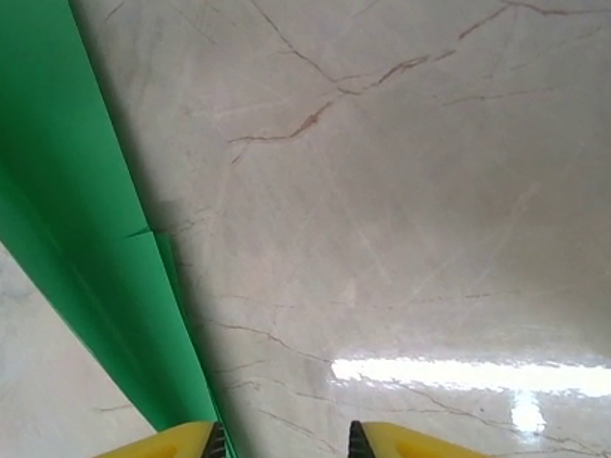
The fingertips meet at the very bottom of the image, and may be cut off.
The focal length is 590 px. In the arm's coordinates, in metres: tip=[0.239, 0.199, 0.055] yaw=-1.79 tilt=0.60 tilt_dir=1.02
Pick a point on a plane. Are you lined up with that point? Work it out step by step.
Plane: pixel (31, 170)
Going straight down, the gripper lands at: (401, 338)
Gap right in the picture ≈ -0.123 m
Gap up in the picture ≈ 0.029 m
Picture right, in the arm's axes = (cos(yaw), sin(yaw)) = (cos(-1.79), sin(-1.79)) = (-0.217, -0.976)
Picture up, in the arm's axes = (-sin(yaw), cos(yaw)) = (0.976, -0.217)
Move = gap right · picture right + gap up · picture up = -0.123 · (-0.217, -0.976) + 0.029 · (0.976, -0.217) = (0.055, 0.114) m
New position = tip + move = (0.239, 0.199) + (0.055, 0.114) = (0.294, 0.313) m
Distance to move = √(0.055² + 0.114²) = 0.127 m
Lined up (within 0.02 m)? 0.127 ≥ 0.02, so no
